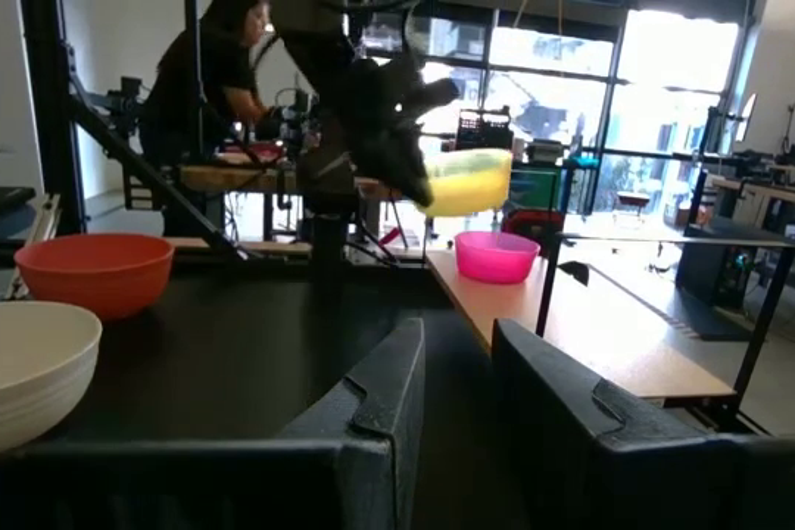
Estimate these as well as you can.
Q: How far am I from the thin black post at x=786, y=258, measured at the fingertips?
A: 16 inches
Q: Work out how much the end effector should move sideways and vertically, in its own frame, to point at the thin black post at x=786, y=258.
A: right: 11 inches, down: 3 inches
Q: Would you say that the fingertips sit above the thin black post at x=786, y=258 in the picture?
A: no
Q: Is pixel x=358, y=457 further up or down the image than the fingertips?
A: down
